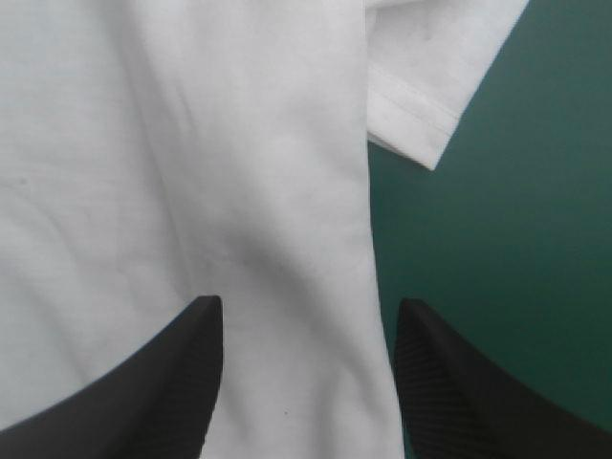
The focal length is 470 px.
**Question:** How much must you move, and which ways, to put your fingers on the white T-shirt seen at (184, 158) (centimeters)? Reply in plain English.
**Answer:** 4.2 cm left, 3.2 cm up and 5.2 cm forward to reach the white T-shirt seen at (184, 158).

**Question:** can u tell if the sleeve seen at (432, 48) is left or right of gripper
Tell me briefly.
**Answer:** right

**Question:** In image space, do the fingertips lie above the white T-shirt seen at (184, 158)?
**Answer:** No.

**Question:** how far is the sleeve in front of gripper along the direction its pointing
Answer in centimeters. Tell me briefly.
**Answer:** 6.7 cm forward.

